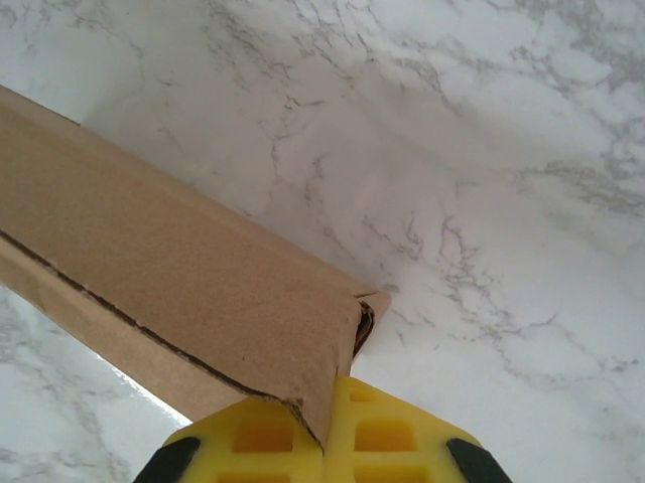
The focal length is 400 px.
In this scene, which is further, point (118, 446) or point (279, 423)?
point (118, 446)

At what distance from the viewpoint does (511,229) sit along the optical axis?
0.879 feet

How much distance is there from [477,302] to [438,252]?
0.137ft

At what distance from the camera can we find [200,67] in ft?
1.04

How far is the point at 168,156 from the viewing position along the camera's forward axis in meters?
0.31

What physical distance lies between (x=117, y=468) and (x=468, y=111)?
35.6 cm

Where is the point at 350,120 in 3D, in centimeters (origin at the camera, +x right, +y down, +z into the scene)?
(2.1, -9.2, 29.3)

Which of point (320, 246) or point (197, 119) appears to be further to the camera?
point (197, 119)

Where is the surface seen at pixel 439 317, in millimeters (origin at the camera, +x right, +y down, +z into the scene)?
(79, 49, 266)

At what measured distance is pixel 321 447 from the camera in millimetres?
62

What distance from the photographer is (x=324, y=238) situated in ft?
0.93

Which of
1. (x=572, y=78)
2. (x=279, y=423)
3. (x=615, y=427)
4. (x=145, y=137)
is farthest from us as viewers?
(x=145, y=137)

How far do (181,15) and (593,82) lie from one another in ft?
1.04

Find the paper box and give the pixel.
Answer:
(182, 272)

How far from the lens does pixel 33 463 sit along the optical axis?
28.6cm

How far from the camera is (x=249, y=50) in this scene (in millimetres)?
312

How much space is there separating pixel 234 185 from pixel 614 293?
10.61 inches

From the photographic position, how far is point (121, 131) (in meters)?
0.32
